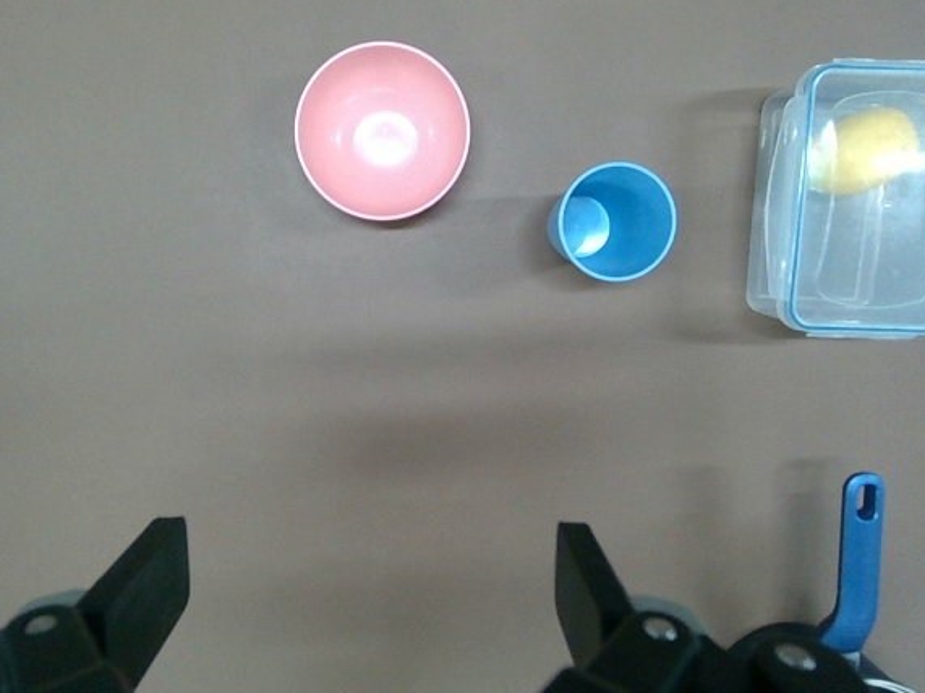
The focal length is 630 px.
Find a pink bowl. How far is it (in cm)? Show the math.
Position in the image: (379, 114)
Endpoints: (382, 42), (382, 219)
Size in pixels = 219 - 42 = 177 px
Physical size: about 13.4 cm
Distance = focal length * physical size / size in pixels = 630 * 13.4 / 177 = 47.7 cm
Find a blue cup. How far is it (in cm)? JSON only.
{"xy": [614, 219], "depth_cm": 52.6}
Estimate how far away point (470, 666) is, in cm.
57.7
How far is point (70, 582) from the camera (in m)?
0.57
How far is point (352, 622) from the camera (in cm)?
57.2
